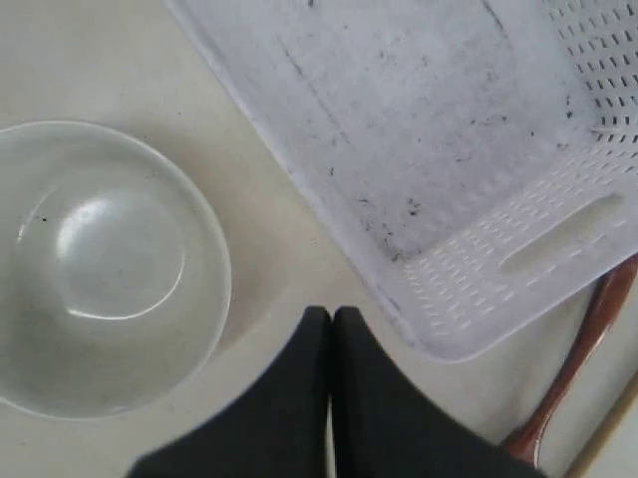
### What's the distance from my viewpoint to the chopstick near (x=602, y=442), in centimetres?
Depth: 28 centimetres.

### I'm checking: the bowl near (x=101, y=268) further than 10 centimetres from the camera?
Yes.

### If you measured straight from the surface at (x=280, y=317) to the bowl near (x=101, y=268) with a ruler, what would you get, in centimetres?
The distance is about 10 centimetres.

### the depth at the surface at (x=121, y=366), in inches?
That's 10 inches.

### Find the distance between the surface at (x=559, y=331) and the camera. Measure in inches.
The camera is 11 inches from the surface at (x=559, y=331).

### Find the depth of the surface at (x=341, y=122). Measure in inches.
10 inches from the camera.

